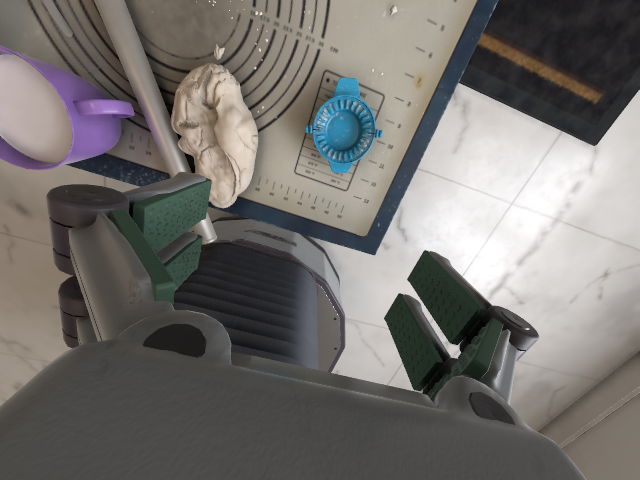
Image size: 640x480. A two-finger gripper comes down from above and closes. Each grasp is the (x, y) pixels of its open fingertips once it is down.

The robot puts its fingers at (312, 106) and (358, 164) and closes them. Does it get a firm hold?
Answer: Yes

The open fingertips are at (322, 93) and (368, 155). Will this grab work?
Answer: Yes

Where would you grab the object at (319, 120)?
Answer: [[316, 157], [371, 103]]

